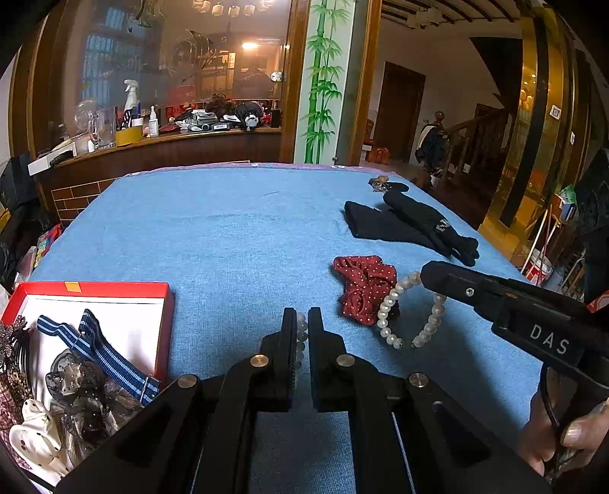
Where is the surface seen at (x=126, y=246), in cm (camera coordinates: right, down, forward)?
(-26.0, -1.2, 27.4)

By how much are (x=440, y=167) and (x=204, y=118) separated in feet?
9.43

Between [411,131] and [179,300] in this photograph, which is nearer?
[179,300]

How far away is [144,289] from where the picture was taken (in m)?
0.19

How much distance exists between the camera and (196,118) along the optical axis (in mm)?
641

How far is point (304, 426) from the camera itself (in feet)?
0.45

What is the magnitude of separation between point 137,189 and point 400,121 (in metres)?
4.72

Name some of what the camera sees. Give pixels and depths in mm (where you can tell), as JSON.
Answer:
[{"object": "pearl bracelet", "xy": [396, 315]}, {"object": "dark lace bow", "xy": [76, 384]}, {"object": "blue striped strap", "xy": [99, 350]}, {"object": "dark red polka-dot scrunchie", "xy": [364, 287], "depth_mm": 229}, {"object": "red box", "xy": [114, 291], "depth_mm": 183}, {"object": "blue tablecloth", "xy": [228, 236], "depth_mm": 318}]

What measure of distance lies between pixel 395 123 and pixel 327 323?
15.610 ft

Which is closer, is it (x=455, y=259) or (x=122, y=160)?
(x=455, y=259)

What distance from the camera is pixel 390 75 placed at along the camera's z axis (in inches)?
127.66

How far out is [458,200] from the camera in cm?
227.1

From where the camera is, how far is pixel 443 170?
8.165 ft

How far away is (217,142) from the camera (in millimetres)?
652

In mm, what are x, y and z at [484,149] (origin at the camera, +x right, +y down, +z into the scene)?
(2352, -1363, 2112)

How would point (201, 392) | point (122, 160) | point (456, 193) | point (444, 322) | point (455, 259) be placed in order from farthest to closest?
point (456, 193)
point (122, 160)
point (455, 259)
point (444, 322)
point (201, 392)

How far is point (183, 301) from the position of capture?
21.7 centimetres

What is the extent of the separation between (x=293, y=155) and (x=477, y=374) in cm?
79.8
